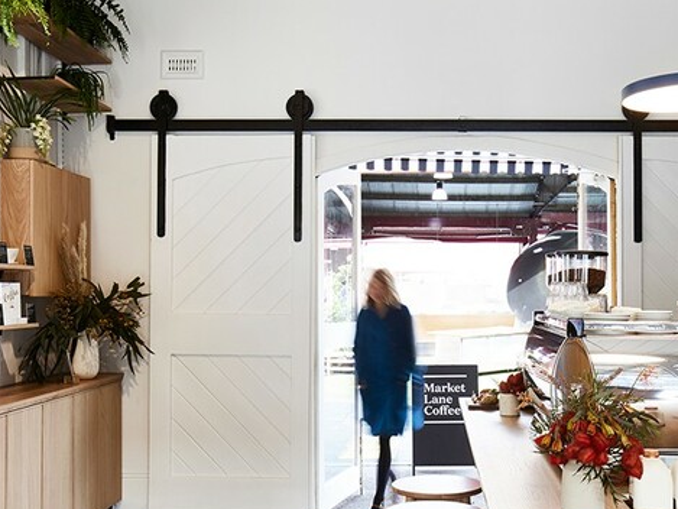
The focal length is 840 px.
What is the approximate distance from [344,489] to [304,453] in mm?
741

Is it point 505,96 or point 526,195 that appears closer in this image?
point 505,96

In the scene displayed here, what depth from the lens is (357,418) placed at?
616 centimetres

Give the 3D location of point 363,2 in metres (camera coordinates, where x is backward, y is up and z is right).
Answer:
(-5.27, 1.56, 0.16)

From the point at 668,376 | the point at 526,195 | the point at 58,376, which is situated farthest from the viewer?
the point at 526,195

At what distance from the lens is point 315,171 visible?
5.28 m

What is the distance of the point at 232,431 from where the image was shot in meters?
5.20

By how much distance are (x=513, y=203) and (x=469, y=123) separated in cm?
778

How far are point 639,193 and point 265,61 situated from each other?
244 cm

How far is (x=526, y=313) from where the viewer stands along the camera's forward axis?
11914mm

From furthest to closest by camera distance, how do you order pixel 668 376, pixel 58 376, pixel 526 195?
pixel 526 195
pixel 58 376
pixel 668 376

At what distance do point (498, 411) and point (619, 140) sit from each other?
2.23m

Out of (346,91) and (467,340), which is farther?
(467,340)

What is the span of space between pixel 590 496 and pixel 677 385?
26.2 inches

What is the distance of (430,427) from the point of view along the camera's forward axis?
266 inches

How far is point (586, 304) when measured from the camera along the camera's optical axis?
10.9ft

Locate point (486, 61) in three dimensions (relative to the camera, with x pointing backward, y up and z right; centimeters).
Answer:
(-519, 119, 91)

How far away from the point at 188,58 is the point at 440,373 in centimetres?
327

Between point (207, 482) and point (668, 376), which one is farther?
point (207, 482)

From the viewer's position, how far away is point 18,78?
4579 mm

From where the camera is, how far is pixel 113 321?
489cm

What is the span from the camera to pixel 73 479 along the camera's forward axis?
4468 mm

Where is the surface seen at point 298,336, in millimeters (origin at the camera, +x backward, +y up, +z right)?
(-5188, -504, -244)
